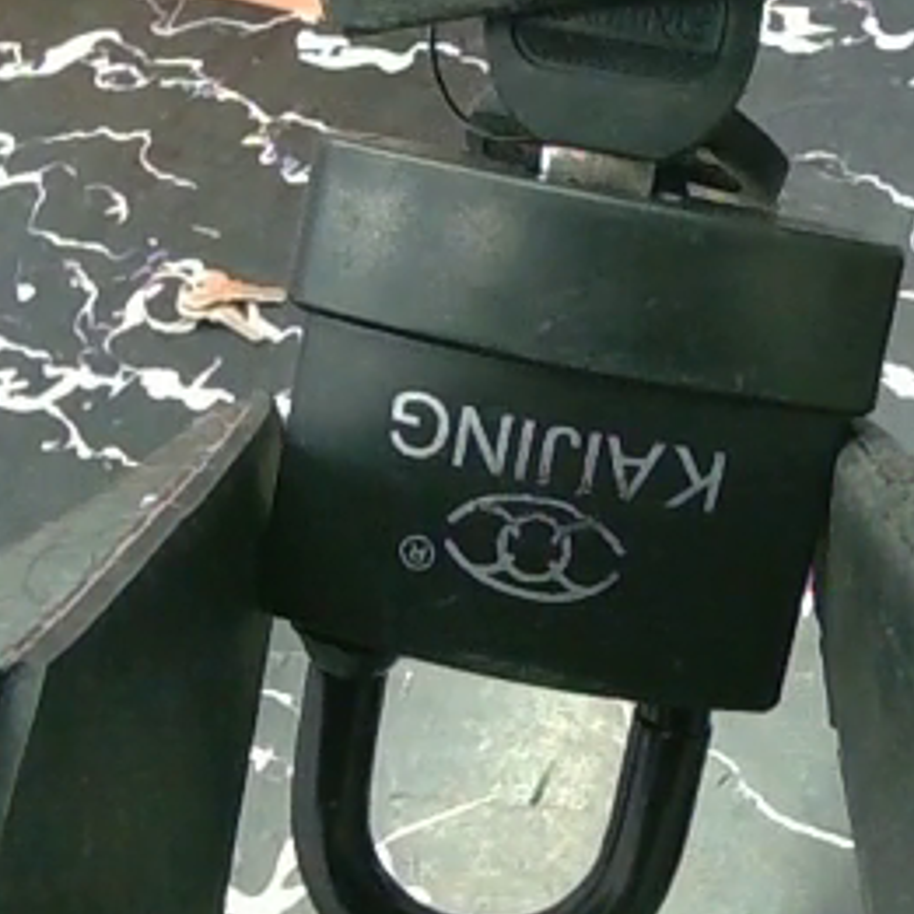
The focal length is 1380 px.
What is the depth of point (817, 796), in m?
0.25
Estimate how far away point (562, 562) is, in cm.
12.6
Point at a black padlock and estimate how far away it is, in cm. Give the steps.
Pixel: (572, 400)
Endpoints: (267, 545), (792, 637)
Size in pixels = √((792 - 267)² + (637 - 545)²) = 533 px
Physical size ≈ 5.0 cm
Distance = focal length × physical size / size in pixels = 1380 × 5.0 / 533 = 12.9 cm
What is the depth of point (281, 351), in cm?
37.0
